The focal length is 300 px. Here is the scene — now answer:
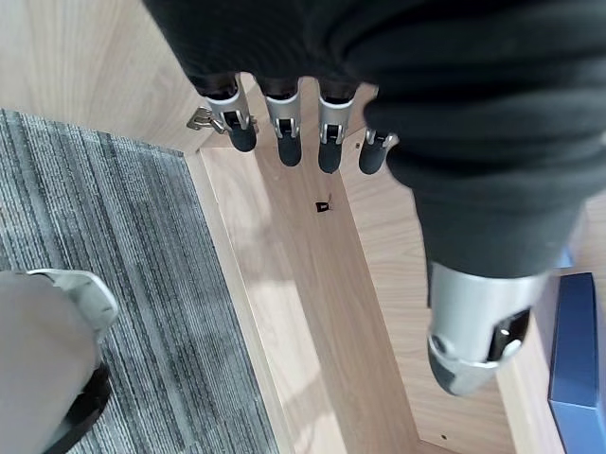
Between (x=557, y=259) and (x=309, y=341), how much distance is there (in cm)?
52.6

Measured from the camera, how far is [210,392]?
48.5 cm

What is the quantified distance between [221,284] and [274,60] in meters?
0.495

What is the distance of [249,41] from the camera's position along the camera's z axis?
6.8cm

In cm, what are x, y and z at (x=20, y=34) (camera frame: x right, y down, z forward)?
(-26.8, -19.2, 26.7)

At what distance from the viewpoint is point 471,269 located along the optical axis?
0.064 meters

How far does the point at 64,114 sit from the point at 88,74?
100 mm

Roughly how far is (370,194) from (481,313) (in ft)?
1.941

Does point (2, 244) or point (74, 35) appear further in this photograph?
point (2, 244)

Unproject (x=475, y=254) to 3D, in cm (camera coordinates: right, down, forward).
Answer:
(3.5, 0.3, 6.1)

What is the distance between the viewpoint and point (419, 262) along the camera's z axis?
599 millimetres

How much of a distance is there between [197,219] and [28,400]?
386 mm

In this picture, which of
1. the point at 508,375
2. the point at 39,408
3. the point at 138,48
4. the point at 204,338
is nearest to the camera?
the point at 39,408

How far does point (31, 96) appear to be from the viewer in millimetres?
349

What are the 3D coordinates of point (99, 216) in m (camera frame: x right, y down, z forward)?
(-0.306, -0.038, 0.434)

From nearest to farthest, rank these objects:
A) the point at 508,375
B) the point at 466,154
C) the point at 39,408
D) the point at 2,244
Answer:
1. the point at 466,154
2. the point at 39,408
3. the point at 508,375
4. the point at 2,244

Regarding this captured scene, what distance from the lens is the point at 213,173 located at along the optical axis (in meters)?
0.495

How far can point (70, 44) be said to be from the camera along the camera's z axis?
0.284 metres

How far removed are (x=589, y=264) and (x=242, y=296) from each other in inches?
19.99

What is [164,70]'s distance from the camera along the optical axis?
32.5 centimetres

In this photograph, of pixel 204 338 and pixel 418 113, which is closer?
pixel 418 113

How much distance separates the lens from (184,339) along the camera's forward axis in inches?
18.70
